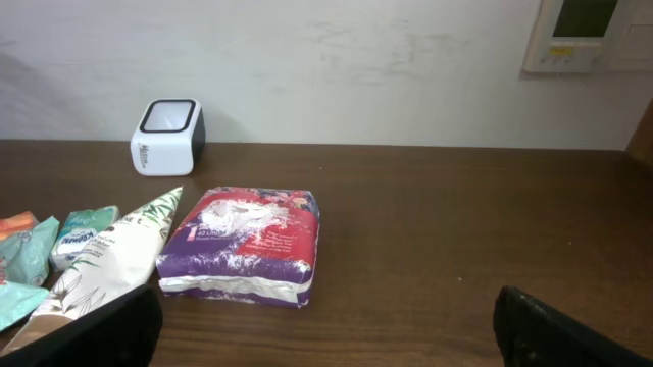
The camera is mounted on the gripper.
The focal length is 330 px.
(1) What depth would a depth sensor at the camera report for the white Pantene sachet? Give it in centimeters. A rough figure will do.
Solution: The camera is 29cm from the white Pantene sachet.
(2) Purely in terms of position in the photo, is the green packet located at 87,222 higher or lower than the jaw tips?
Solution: In the photo, the green packet located at 87,222 appears higher than the jaw tips.
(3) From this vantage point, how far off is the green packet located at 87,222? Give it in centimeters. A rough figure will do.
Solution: 36cm from the camera.
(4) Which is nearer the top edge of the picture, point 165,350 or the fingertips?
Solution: The fingertips are closer to the top edge than point 165,350.
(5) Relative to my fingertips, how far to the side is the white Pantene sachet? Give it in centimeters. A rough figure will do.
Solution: That's 19cm to the left.
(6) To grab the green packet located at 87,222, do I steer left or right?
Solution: My answer: left.
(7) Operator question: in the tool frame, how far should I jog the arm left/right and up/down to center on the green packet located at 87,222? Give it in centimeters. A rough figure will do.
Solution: The gripper should go 26cm to the left and 12cm down.
